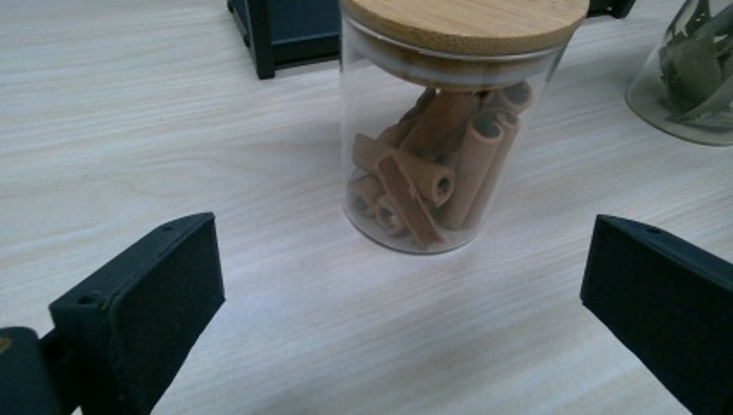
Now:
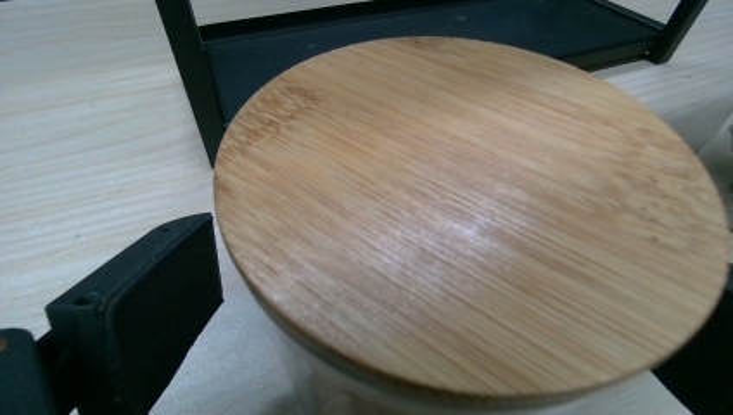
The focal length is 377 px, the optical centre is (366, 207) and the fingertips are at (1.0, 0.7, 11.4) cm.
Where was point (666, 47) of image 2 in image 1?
[624, 4]
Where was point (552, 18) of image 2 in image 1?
out of view
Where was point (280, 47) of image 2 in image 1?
out of view
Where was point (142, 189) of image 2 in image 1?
[204, 91]
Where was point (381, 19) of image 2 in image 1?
out of view
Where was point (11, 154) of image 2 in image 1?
[91, 66]
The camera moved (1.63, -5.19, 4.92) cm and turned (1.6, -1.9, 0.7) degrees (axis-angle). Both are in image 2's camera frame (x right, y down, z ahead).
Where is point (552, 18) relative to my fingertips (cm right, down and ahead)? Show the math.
In image 1: out of view, so can't triangulate
Depth by eye ≈ 26.2 cm
Right of the camera ≈ 13.1 cm
Down from the camera ≈ -13.3 cm
Offset = (right, down, depth) - fingertips = (13.1, -13.3, 26.2) - (1.0, 0.7, 11.4) = (12.1, -14.0, 14.8) cm
Would the fingertips close on that exact spot? no
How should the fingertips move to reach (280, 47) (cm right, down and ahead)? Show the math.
In image 1: out of view, so can't triangulate
Depth by eye ≈ 22.7 cm
Right of the camera = (x - centre x) * depth / focal length = (280 - 366) * 22.7 / 377 = -5.2 cm
Down from the camera = (y - centre y) * depth / focal length = (47 - 207) * 22.7 / 377 = -9.6 cm
Offset = (right, down, depth) - fingertips = (-5.2, -9.6, 22.7) - (1.0, 0.7, 11.4) = (-6.2, -10.3, 11.3) cm
Would the fingertips close on that exact spot? no
